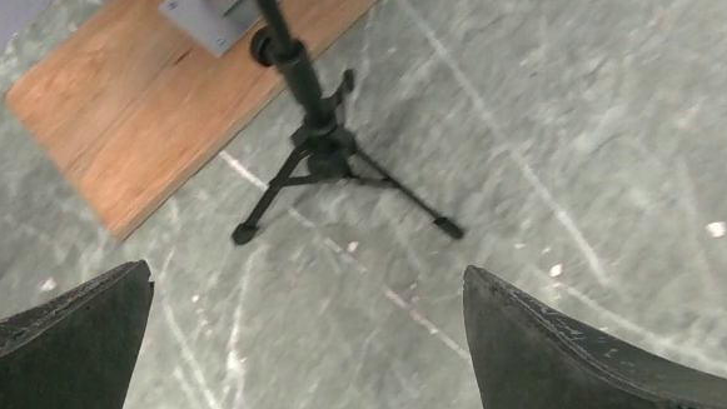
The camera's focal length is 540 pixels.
- From the fingertips, how far forward (along the gripper axis) is the small black tripod (m)? Format: JSON
- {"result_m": 0.170}
- whats the distance to the wooden board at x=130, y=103 from the gripper fingers
Answer in m. Format: JSON
- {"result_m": 0.398}
